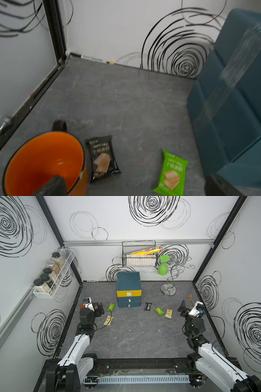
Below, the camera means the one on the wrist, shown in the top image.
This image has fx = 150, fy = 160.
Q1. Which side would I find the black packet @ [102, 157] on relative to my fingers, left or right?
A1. left

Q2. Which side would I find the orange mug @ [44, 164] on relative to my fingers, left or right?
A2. left

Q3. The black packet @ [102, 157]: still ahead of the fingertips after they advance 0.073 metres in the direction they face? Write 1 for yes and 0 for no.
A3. 1

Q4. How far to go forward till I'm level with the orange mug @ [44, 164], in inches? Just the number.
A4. 3.9

